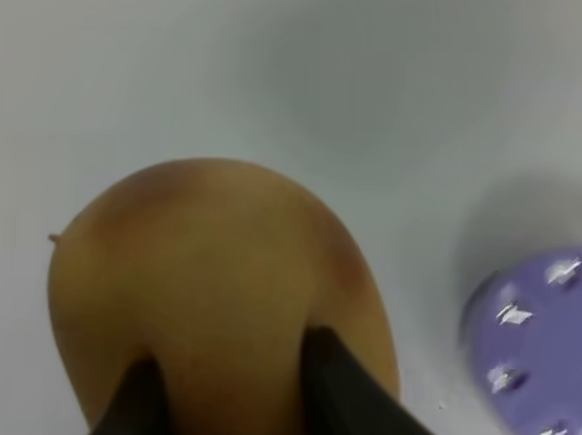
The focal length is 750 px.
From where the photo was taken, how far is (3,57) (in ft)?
0.874

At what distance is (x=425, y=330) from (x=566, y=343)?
0.168ft

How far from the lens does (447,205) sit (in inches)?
10.37

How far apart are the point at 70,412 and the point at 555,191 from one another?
18.7 centimetres

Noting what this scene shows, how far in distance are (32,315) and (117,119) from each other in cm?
7.5

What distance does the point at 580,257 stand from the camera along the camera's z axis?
232mm

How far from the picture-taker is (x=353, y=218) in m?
0.265

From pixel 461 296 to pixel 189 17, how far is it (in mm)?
137

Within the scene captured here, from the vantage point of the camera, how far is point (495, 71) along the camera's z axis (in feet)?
0.858

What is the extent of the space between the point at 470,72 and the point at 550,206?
55mm

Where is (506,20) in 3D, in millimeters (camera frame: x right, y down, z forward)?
(76, -69, 260)

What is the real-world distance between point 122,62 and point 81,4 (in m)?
0.025

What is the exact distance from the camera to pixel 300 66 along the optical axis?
0.866ft

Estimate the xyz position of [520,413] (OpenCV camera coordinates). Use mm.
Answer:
(69, 59, 227)

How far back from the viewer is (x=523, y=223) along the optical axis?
0.262 meters

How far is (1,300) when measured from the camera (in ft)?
0.879

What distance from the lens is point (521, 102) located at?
0.859 feet

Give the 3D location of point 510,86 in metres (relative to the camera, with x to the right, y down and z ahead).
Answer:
(0.078, -0.047, 0.262)
